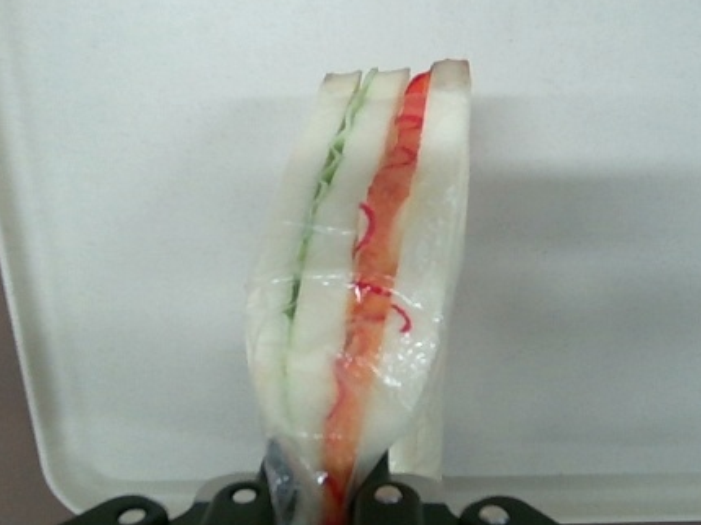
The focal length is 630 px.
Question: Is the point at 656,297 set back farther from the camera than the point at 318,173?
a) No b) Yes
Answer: b

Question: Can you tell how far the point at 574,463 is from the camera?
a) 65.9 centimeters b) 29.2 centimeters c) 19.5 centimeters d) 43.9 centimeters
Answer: b

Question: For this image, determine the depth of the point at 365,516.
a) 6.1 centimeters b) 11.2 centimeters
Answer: b

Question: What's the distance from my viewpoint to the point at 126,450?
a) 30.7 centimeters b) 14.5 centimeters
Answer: a

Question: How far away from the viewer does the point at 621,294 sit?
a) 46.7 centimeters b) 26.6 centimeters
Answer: b

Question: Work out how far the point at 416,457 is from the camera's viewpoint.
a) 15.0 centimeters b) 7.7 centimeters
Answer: a

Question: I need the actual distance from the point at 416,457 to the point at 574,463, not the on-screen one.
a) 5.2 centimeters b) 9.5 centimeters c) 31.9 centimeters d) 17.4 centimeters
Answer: d

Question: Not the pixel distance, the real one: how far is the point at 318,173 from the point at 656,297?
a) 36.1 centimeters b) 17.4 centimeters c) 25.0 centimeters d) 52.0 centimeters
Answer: b

